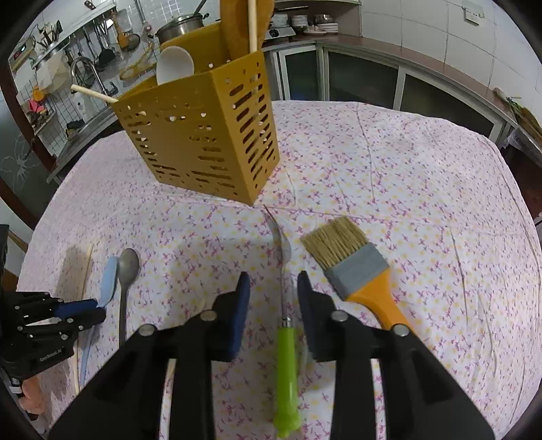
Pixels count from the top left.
nearer to lens (the point at 296,66 / the point at 354,290): point at 354,290
Euclidean distance the point at 285,350 to the point at 237,241 (m): 0.099
lens-to-point at 237,241 distance (m): 0.179
the point at 311,198 camera depth (m): 0.192
3D dist the point at 311,198 to the point at 219,349 (m): 0.155
the point at 285,350 z distance from camera (m): 0.115
est. distance the point at 296,66 to the point at 354,290 (m): 1.202
the point at 219,349 z-depth (m): 0.066
